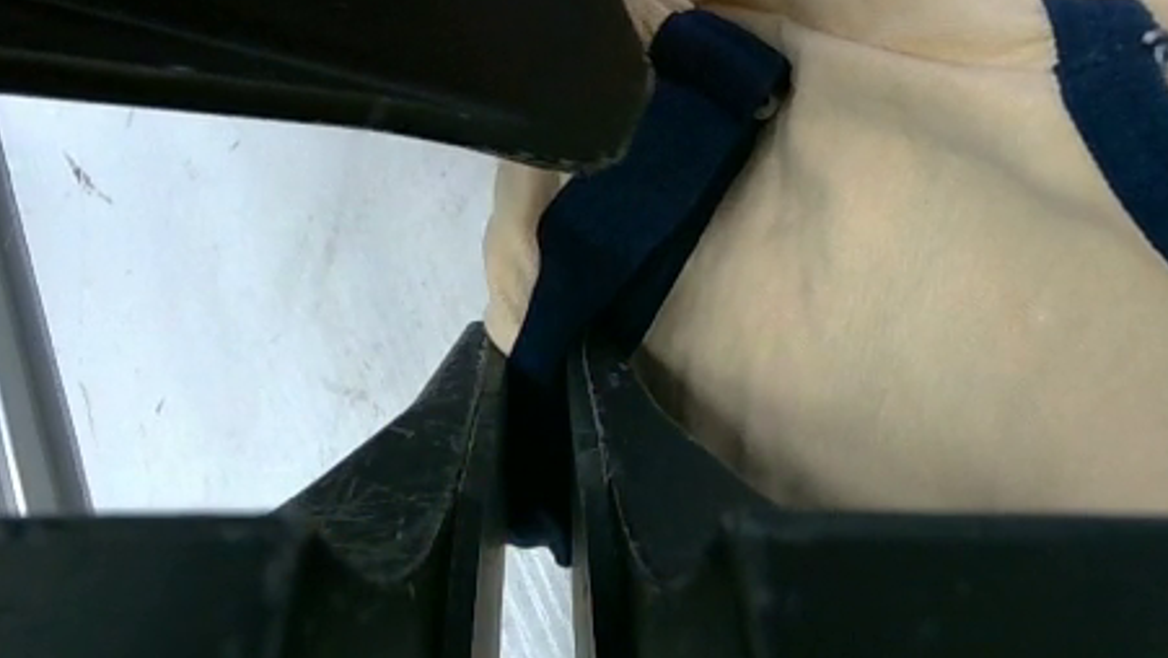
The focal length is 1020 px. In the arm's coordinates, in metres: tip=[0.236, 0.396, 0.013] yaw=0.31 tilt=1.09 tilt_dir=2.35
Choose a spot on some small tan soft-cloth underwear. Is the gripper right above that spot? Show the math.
Small tan soft-cloth underwear: at (920, 312)
Where the gripper would land: (575, 327)
Gap right in the image ≈ 0.054 m
Gap up in the image ≈ 0.005 m
Image right, in the arm's axes = (cos(yaw), sin(yaw)) = (cos(0.31), sin(0.31)) = (0.952, 0.305)
Image up, in the arm's axes = (-sin(yaw), cos(yaw)) = (-0.305, 0.952)
Move = gap right * image right + gap up * image up = 0.054 * (0.952, 0.305) + 0.005 * (-0.305, 0.952) = (0.050, 0.021) m
Goal = tip + move = (0.236, 0.396) + (0.050, 0.021) = (0.286, 0.417) m
Distance to move = sqrt(0.050^2 + 0.021^2) = 0.054 m
Lined up (within 0.02 m)? 0.054 >= 0.02, so no
